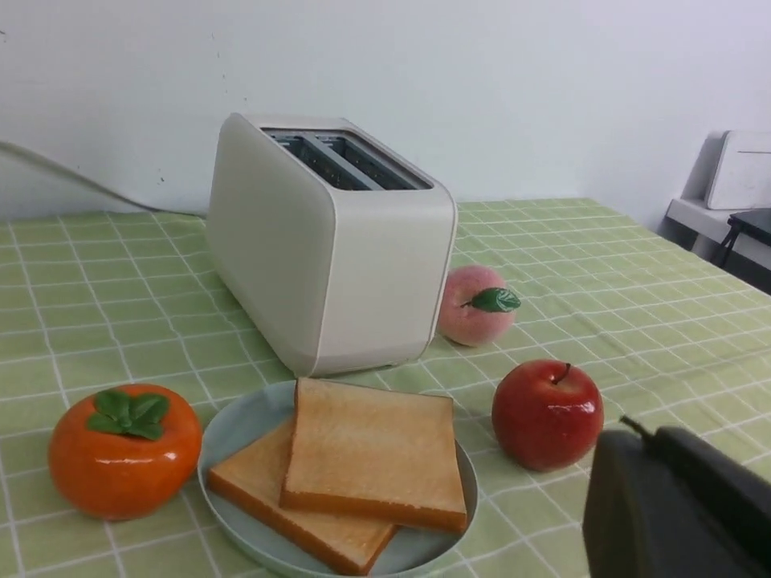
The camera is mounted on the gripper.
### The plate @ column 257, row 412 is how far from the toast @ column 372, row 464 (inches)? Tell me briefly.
The toast @ column 372, row 464 and the plate @ column 257, row 412 are 4.0 inches apart.

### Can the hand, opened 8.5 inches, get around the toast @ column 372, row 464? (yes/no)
Yes

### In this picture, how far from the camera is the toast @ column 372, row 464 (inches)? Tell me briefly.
From where the picture was taken, the toast @ column 372, row 464 is about 18.2 inches away.

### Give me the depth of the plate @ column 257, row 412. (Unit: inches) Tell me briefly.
The range from the camera to the plate @ column 257, row 412 is 20.4 inches.

